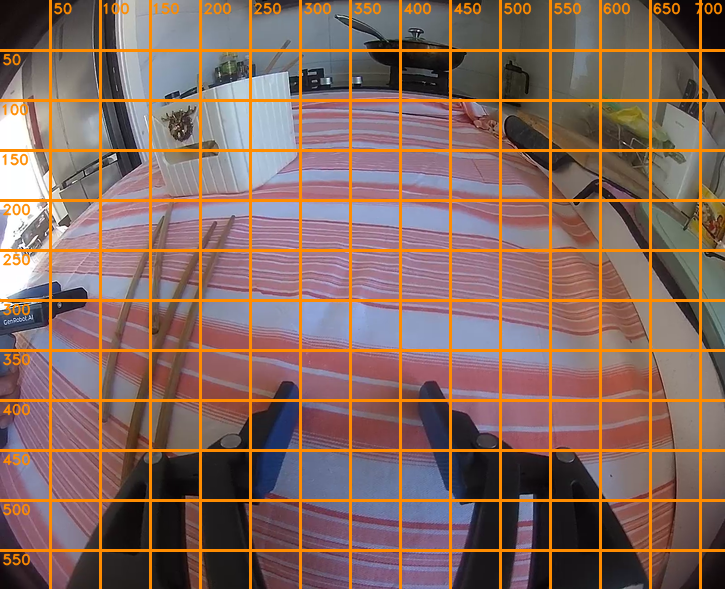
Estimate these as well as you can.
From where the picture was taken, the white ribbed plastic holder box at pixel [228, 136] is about 8.3 in away.
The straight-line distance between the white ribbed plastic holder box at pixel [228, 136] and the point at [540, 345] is 12.2 in.
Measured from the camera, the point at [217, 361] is 5.3 in away.
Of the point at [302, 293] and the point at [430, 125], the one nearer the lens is the point at [302, 293].
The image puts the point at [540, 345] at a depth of 5.3 in.
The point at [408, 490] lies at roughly 3.8 in from the camera.
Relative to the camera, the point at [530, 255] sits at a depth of 7.2 in.
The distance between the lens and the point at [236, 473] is 2.5 in.
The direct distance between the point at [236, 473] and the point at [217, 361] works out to 3.3 in.
